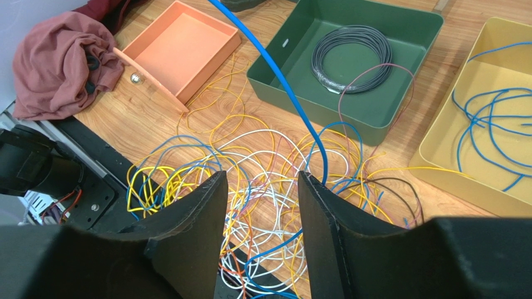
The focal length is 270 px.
[request] If the yellow tray at <499, 69> were nudged toward the picture's centre line, which way would it travel, right or left?
[reply] Left
[request] Which direction, left or right, would the grey coil at <360, 34> travel in this view if relocated farther from the gripper on the same side?
[reply] Right
